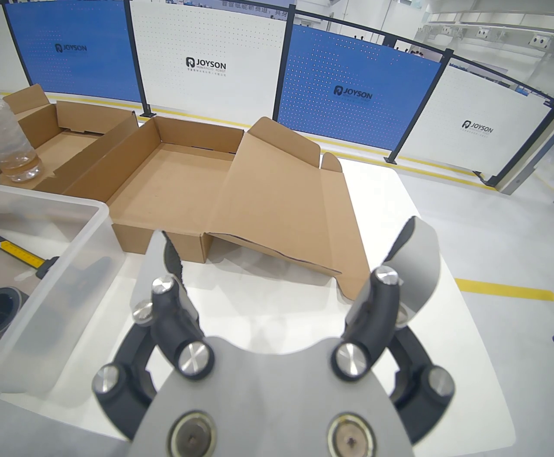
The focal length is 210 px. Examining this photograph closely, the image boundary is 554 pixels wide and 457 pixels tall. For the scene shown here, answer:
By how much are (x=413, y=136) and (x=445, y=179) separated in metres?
0.600

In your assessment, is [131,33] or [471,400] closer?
[471,400]

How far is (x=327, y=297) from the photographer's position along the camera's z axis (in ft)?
0.991

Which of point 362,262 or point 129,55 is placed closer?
point 362,262

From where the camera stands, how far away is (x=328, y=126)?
7.559 ft

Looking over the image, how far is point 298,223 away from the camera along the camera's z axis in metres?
0.346

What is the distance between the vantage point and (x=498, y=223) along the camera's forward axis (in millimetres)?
1814

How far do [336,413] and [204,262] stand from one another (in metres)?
0.285

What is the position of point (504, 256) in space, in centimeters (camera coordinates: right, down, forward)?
(179.7, 28.9, 150.9)

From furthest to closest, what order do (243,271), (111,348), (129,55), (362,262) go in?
(129,55) → (362,262) → (243,271) → (111,348)

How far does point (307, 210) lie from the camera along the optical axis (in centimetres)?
38.4

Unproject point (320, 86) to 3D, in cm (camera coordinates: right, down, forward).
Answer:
(43.8, -133.4, 203.5)

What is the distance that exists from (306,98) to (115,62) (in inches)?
79.28

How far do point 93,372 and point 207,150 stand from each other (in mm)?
459

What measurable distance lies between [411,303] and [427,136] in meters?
2.820

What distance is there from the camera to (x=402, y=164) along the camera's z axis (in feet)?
7.635

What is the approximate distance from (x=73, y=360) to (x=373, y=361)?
0.308 metres

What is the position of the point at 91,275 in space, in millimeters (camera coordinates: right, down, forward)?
(-210, 63, 224)

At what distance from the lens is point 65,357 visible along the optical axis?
0.199 meters

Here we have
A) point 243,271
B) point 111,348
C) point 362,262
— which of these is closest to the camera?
point 111,348

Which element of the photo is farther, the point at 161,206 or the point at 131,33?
the point at 131,33

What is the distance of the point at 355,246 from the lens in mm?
374

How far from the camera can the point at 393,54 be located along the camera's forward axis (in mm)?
1765
